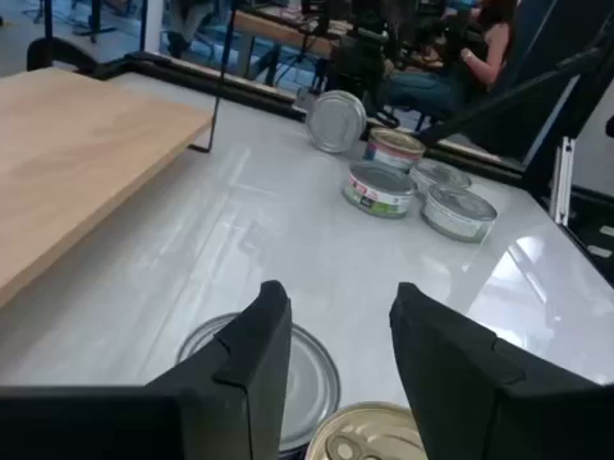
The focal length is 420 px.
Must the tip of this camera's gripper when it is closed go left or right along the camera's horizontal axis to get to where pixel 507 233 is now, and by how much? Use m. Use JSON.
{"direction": "right", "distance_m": 0.226}

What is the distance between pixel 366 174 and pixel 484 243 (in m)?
0.147

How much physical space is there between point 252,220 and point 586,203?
2.354ft

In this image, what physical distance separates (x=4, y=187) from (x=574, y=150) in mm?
817

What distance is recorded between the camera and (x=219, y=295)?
27.6 cm

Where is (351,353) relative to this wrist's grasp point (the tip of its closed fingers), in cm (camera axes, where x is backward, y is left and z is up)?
(-16.0, -2.0, -6.0)

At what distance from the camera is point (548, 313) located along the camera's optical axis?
37.6 centimetres

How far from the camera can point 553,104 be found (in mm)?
752

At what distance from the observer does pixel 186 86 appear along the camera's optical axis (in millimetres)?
613

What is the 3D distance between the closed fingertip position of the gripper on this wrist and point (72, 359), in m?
0.168

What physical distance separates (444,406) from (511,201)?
1.881ft

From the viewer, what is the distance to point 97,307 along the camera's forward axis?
23.7cm

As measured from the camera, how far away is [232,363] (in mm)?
64

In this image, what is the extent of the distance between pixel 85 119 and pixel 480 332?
0.336 m

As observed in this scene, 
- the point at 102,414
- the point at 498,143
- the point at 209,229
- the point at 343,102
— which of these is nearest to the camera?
the point at 102,414

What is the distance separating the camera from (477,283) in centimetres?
38.3

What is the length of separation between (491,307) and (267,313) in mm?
323

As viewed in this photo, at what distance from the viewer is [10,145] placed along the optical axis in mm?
267

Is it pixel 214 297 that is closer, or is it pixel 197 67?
pixel 214 297

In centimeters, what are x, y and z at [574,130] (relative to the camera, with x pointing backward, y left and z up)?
(-72.6, -46.8, 17.3)

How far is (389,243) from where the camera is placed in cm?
39.1

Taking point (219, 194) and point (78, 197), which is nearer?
point (78, 197)

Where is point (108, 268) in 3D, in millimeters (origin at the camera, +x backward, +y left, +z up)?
(-266, 129, -25)

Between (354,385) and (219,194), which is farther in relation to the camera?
(219,194)

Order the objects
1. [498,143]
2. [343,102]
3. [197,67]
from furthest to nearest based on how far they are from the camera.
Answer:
[498,143], [197,67], [343,102]

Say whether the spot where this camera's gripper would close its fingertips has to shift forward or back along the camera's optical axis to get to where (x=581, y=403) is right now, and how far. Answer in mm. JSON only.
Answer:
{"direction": "back", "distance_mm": 67}

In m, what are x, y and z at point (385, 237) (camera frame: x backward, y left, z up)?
(-0.400, -0.075, -0.007)
